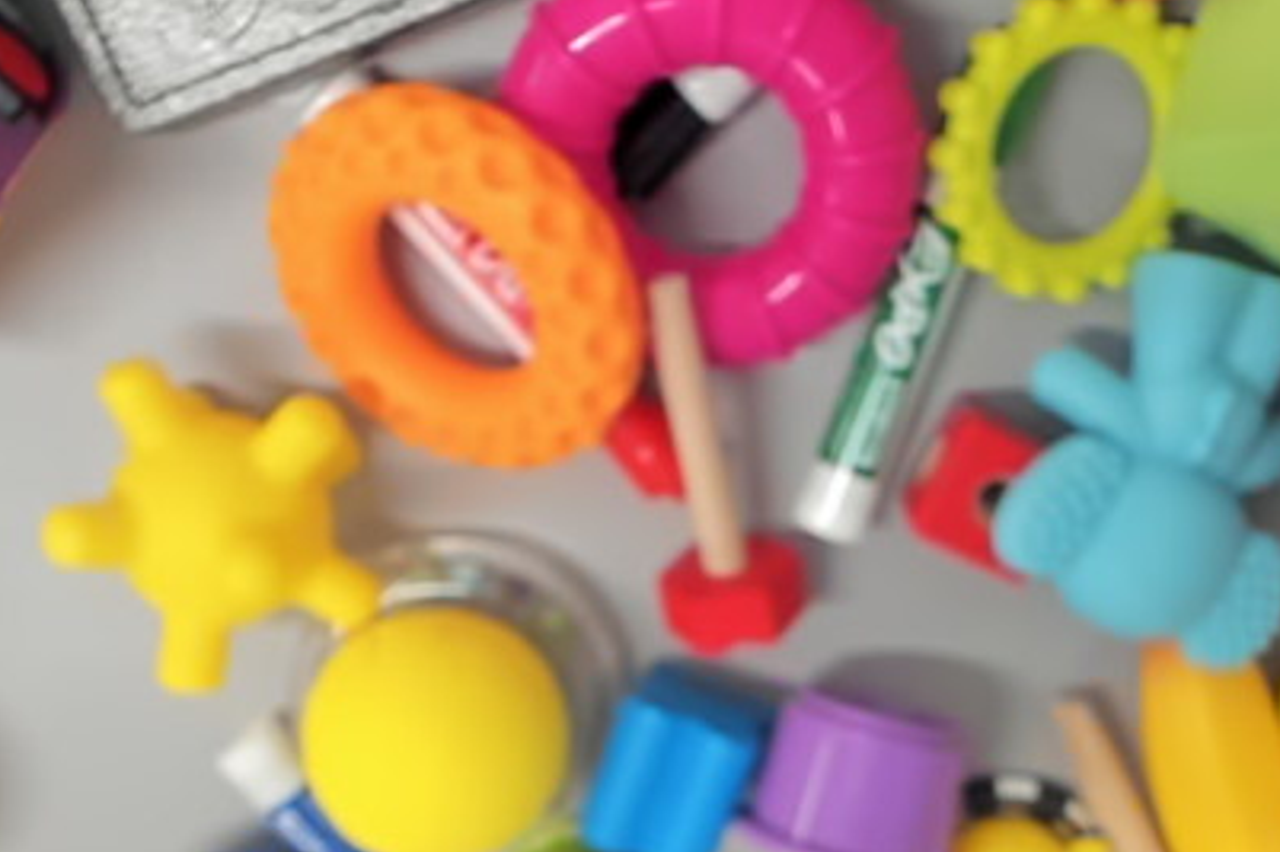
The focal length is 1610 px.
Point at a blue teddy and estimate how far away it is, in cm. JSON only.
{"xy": [1163, 454], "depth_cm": 37.0}
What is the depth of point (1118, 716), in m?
0.429
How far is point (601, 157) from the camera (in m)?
0.354
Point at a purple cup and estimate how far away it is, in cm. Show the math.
Location: (860, 786)
Edge pixels: (761, 766), (958, 820)
Size in pixels = sqrt((958 - 761)^2 + (820 - 766)^2) = 204 px
Real size ≈ 5.0 cm
Depth = focal length * real size / size in pixels = 1610 * 5.0 / 204 = 39.5 cm
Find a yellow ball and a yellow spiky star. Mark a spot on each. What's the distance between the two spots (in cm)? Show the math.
Yellow ball: pixel (432, 732), depth ≈ 36.5 cm
Yellow spiky star: pixel (215, 515), depth ≈ 35.5 cm
Gap across the image ≈ 6.6 cm
Depth gap = 36.5 - 35.5 = 1.0 cm
Total distance = sqrt(gap across the image^2 + depth gap^2) = sqrt(6.6^2 + 1.0^2) = 6.7 cm
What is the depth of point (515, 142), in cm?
33.1
